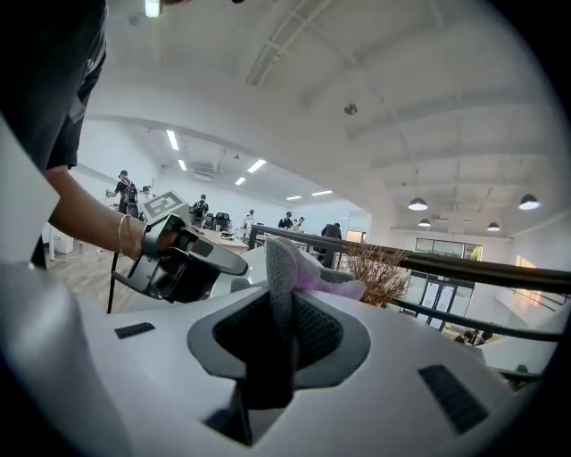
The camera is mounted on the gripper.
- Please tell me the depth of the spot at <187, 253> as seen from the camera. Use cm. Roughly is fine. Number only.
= 16
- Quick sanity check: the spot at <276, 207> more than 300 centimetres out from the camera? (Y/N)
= Y
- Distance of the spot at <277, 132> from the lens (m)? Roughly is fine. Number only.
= 2.14
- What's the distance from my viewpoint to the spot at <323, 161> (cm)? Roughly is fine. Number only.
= 276
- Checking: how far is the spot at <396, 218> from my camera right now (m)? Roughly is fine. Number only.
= 5.31
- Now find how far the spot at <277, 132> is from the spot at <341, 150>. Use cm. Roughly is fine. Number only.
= 177
